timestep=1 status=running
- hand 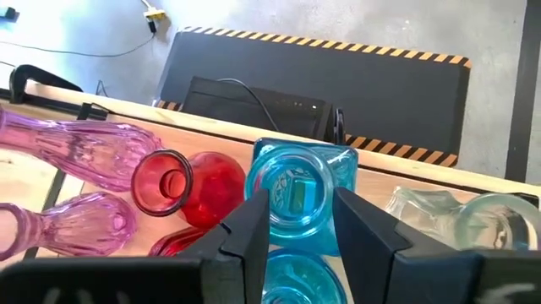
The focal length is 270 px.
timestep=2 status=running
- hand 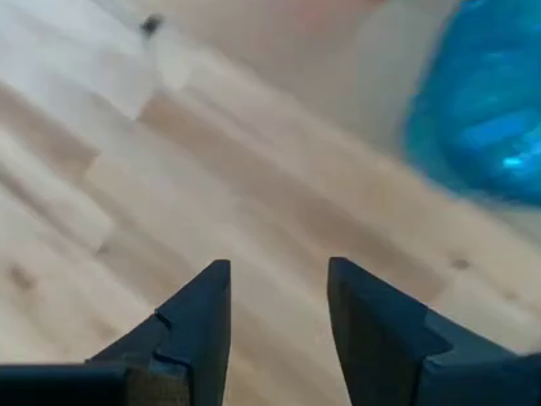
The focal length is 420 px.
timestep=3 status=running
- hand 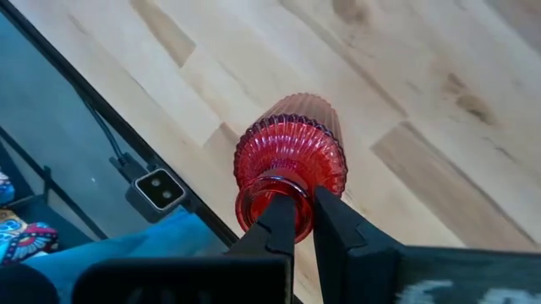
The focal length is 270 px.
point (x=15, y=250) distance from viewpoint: 5 feet
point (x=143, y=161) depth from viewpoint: 1 foot
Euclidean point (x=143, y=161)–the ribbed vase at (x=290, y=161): 1 foot
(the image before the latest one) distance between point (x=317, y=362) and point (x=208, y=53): 1 foot
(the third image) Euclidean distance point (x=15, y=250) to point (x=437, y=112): 6 feet
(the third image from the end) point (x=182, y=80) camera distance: 5 feet
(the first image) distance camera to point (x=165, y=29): 5 feet
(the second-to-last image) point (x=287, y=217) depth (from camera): 1 foot
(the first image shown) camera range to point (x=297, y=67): 4 feet
